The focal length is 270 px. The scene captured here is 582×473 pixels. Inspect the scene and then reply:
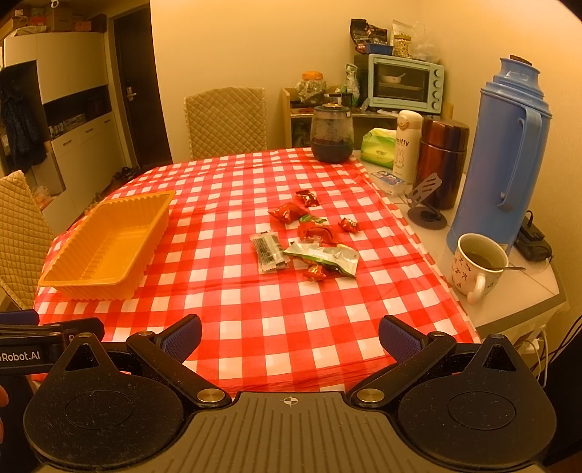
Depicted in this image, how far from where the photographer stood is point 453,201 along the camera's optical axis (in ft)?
1.77

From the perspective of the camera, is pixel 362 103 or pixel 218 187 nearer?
pixel 218 187

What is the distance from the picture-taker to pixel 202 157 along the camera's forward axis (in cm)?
136.0

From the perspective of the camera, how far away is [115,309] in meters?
0.36

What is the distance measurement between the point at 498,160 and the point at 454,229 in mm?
167

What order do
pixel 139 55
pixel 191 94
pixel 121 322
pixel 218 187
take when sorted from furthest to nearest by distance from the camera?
pixel 139 55 → pixel 191 94 → pixel 218 187 → pixel 121 322

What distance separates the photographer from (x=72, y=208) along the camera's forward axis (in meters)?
1.92

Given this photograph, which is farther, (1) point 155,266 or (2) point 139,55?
(2) point 139,55

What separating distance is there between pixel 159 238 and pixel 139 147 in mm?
3276

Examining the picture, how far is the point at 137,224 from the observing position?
0.54 metres

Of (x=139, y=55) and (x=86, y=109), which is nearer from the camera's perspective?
(x=86, y=109)

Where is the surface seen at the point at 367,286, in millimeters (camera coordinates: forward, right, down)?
(380, 111, 52)

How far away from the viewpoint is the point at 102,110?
229.9 cm

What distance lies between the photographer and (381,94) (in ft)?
3.90

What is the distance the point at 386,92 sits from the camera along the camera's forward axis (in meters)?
1.19

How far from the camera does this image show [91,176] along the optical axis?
2.20 metres

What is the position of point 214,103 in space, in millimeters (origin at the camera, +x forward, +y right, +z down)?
(1230, -391, -768)

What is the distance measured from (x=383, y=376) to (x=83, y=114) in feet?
11.02

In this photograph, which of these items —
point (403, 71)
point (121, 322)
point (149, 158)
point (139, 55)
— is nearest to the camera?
point (121, 322)

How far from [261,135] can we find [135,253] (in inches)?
46.19

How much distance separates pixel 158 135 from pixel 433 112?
9.959 feet

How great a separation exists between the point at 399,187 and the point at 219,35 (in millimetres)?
1395

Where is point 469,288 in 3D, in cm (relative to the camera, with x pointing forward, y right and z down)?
(32.5, 25.7, 5.3)
